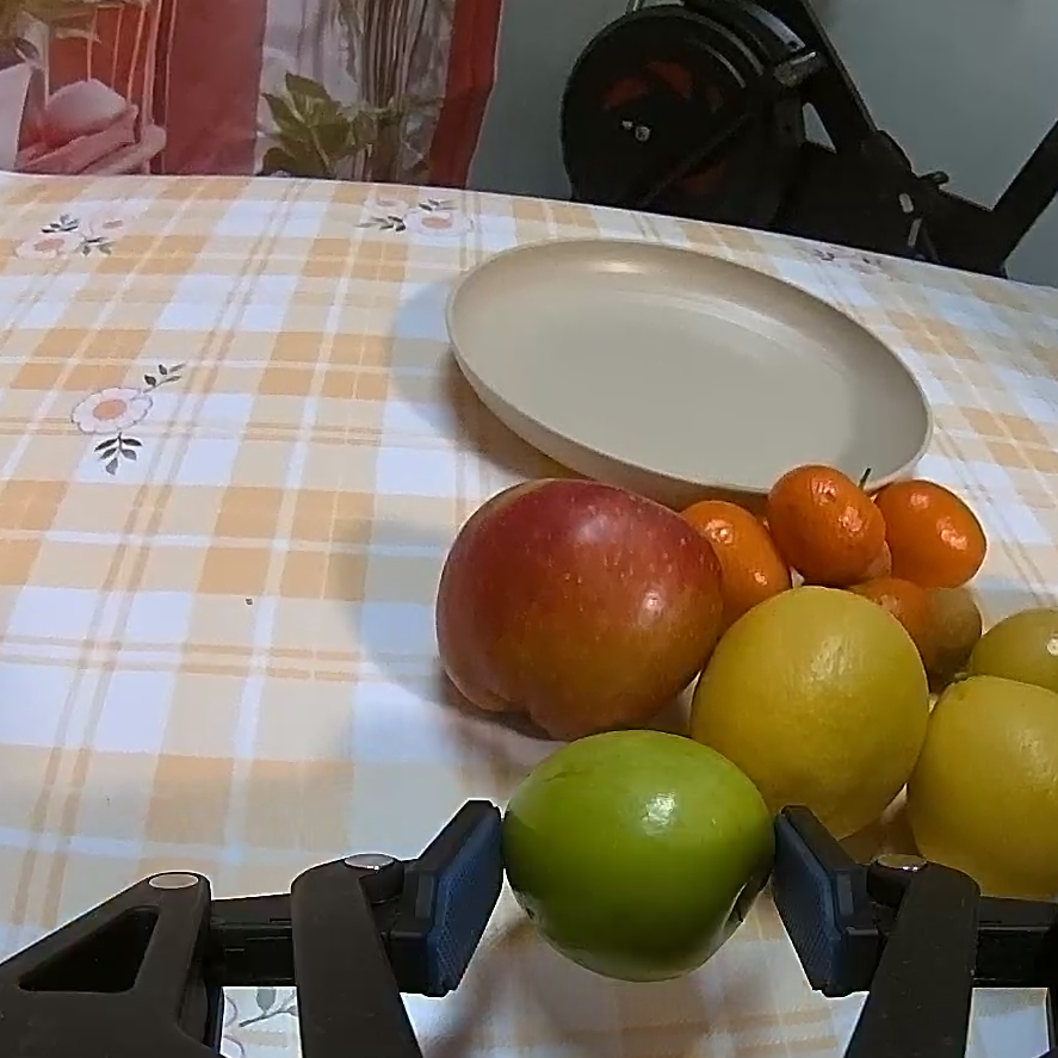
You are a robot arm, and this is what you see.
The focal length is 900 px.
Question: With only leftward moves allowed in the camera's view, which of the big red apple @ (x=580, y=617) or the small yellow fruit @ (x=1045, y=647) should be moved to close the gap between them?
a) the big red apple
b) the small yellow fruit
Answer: b) the small yellow fruit

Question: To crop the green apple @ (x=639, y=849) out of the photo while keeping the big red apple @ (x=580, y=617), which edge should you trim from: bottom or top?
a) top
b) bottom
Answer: b) bottom

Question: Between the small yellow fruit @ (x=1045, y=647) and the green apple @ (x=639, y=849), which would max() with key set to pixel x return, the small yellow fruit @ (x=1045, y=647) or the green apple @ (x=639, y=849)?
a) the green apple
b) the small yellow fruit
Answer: b) the small yellow fruit

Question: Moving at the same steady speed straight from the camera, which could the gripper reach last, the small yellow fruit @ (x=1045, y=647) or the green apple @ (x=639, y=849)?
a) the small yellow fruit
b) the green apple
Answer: a) the small yellow fruit

